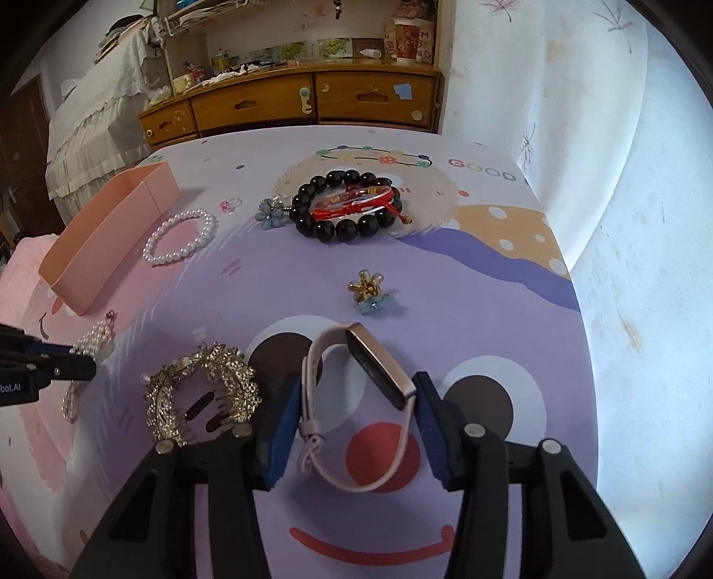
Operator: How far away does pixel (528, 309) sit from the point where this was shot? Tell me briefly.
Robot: From the viewpoint of this photo, pixel (528, 309) is 0.150 meters away.
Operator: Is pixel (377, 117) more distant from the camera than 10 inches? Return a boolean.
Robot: true
